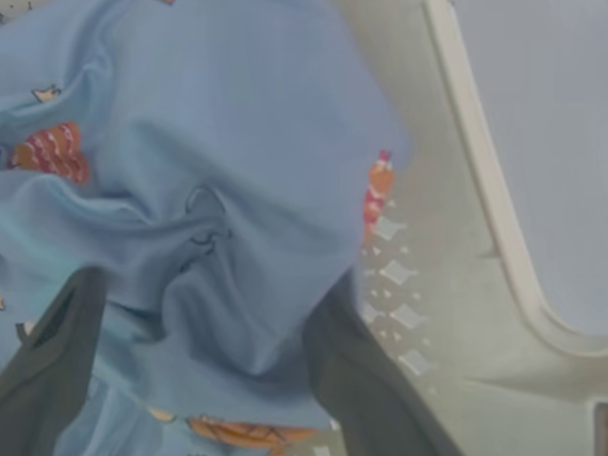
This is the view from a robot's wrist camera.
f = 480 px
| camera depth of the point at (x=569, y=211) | 0.327 metres |
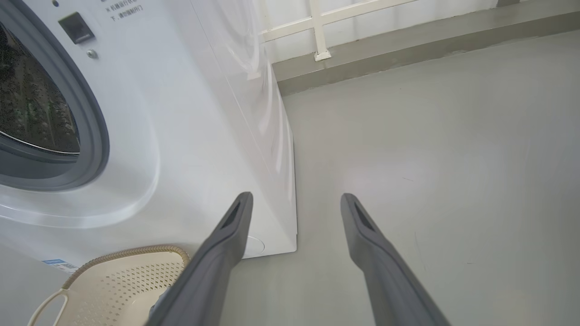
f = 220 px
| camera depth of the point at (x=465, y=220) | 0.422 metres |
